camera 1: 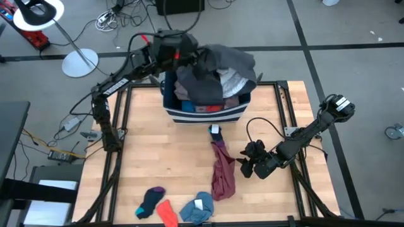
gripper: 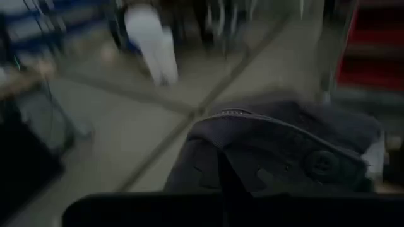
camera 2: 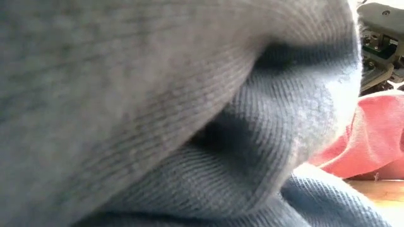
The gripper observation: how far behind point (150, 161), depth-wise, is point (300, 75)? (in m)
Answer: 0.51
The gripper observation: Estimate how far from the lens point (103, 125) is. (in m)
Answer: 1.92
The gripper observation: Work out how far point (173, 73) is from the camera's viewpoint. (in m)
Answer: 2.14
